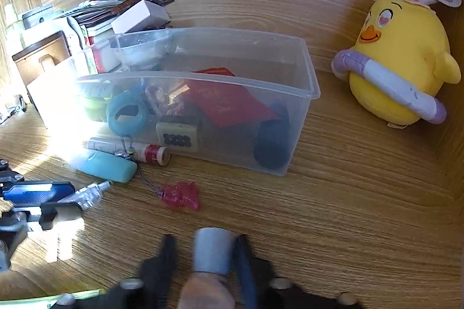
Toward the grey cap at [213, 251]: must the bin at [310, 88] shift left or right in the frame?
Left.
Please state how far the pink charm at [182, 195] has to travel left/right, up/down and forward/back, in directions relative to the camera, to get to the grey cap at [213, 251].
0.019 meters to the right, 0.027 meters down, 0.041 meters back.
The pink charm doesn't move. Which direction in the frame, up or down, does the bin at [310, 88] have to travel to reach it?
Down.
